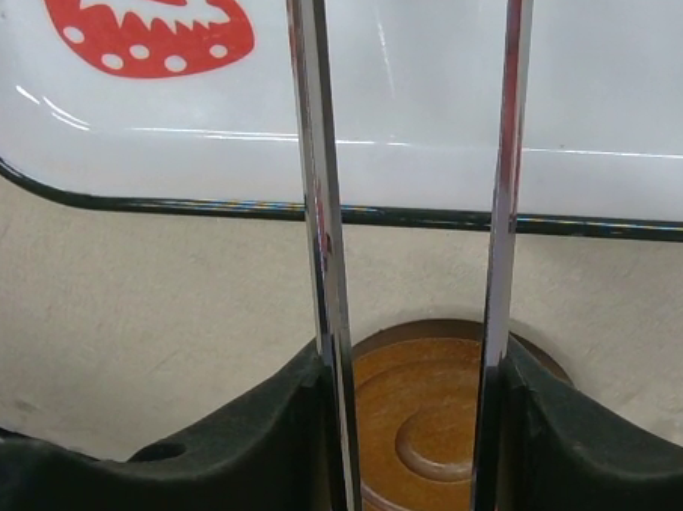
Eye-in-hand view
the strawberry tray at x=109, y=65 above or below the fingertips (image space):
above
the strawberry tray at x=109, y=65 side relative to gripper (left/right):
left
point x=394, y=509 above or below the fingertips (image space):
below
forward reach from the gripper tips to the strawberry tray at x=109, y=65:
77 mm
